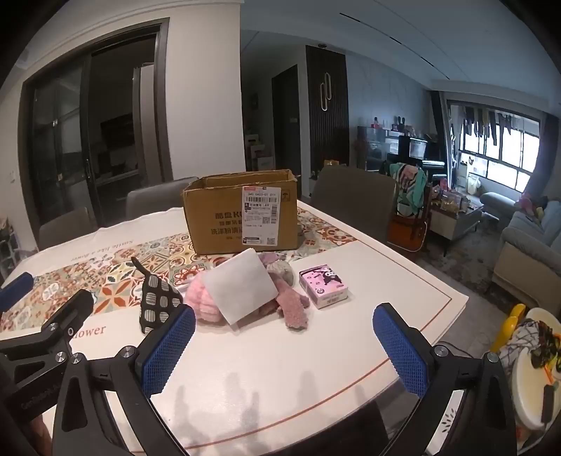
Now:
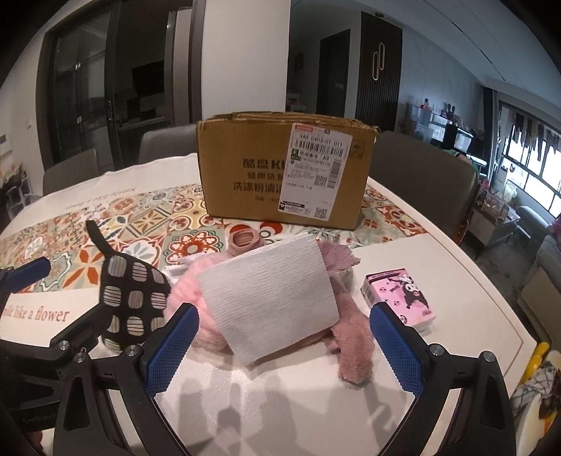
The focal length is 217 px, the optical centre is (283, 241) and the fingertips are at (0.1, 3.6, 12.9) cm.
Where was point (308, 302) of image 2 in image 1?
[257, 283]
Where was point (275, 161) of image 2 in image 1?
[235, 212]
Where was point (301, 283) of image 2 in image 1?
[251, 273]
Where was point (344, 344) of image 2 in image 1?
[283, 305]
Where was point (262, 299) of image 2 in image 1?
[233, 283]
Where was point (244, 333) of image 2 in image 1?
[228, 304]
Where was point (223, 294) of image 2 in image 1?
[214, 283]
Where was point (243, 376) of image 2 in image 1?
[232, 335]
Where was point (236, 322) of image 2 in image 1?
[222, 297]
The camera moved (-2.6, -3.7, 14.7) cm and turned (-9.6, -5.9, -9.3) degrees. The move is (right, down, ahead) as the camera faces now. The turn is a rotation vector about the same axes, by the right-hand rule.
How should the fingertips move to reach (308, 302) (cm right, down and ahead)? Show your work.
In image 1: (257, 283)
Lens distortion: small
With the camera's turn undone = (257, 283) rotated by (9.6, 5.9, 9.3) degrees = (276, 243)
Disparity in y = 243 - 302 = -59 px
Pixels from centre = 243 - 241 = 2 px
Depth = (focal length · move down - pixels from centre · move ahead) / disparity = (217 · (-3.7) - 2 · 14.7) / (-59) = (-802.9 - 29.4) / (-59) = -832.3 / (-59) = 14.1 cm
Right of the camera = (x - centre x) · depth / focal length = (308 - 283) · 14.1 / 217 = 1.6 cm
Down from the camera = (y - centre y) · depth / focal length = (302 - 241) · 14.1 / 217 = 4.0 cm
From the fingertips = (right, down, depth) - fingertips = (1.6, 4.0, 14.1) - (0.1, 3.6, 12.9) = (1.5, 0.4, 1.2) cm
Between the fingers? maybe
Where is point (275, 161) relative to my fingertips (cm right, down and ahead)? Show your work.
In image 1: (235, 212)
Lens distortion: too large to triangulate
Depth ≈ 25.7 cm
Right of the camera ≈ -1.0 cm
Down from the camera ≈ -10.0 cm
From the fingertips = (right, down, depth) - fingertips = (-1.0, -10.0, 25.7) - (0.1, 3.6, 12.9) = (-1.1, -13.6, 12.8) cm
Between the fingers? no
